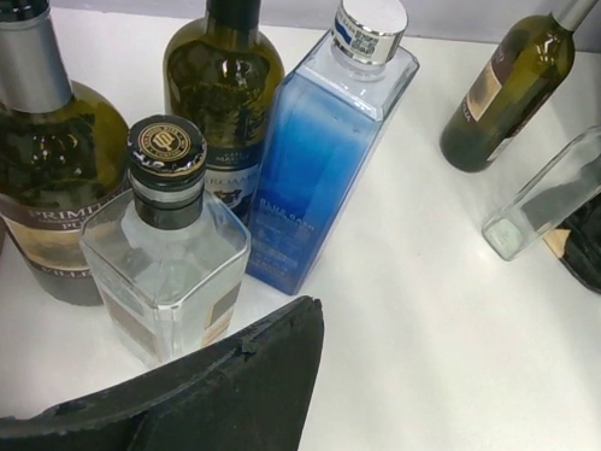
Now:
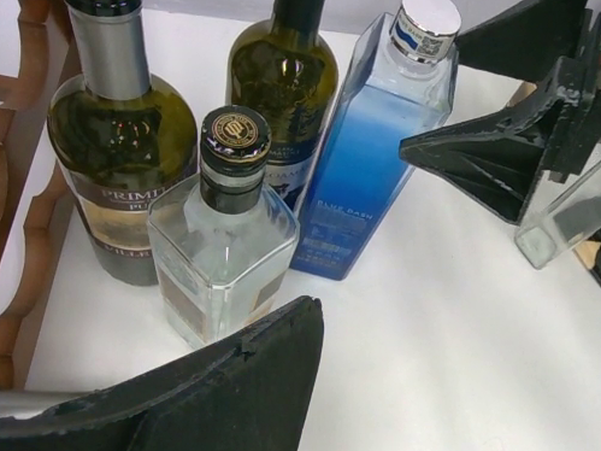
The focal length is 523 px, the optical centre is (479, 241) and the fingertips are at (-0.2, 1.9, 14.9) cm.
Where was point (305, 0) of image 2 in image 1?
out of view
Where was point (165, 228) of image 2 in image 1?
[102, 248]
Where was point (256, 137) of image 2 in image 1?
[189, 148]
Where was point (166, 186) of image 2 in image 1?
[102, 201]
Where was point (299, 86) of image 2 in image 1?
[242, 87]
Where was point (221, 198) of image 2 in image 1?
[157, 214]
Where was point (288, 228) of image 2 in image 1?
[239, 239]
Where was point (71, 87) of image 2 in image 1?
out of view
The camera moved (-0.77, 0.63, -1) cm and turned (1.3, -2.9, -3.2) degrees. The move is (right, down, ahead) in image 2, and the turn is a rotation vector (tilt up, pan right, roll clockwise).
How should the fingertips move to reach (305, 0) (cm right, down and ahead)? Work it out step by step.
Same point in image 1: out of view, so can't triangulate
Depth by eye ≈ 30.5 cm
Right of the camera ≈ -10.3 cm
Down from the camera ≈ -14.2 cm
Offset = (right, down, depth) - fingertips = (-10.3, -14.2, 30.5) - (-0.2, 1.9, 14.9) = (-10.1, -16.1, 15.6) cm
Between the fingers? no
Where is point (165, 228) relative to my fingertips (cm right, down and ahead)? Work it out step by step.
Same point in image 1: (102, 248)
Lens distortion: too large to triangulate
Depth by eye ≈ 28.3 cm
Right of the camera ≈ -17.2 cm
Down from the camera ≈ -0.7 cm
Offset = (right, down, depth) - fingertips = (-17.2, -0.7, 28.3) - (-0.2, 1.9, 14.9) = (-17.0, -2.6, 13.4) cm
Between the fingers? no
